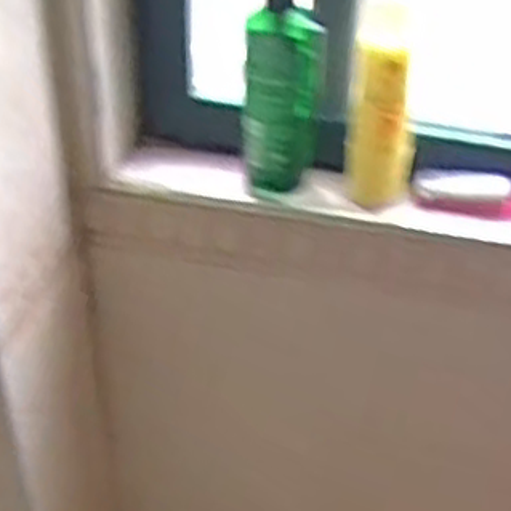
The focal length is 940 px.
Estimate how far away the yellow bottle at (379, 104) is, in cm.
88.1
